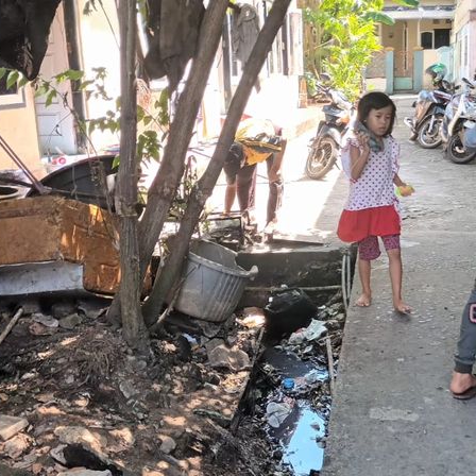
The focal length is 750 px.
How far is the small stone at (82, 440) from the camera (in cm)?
343.4
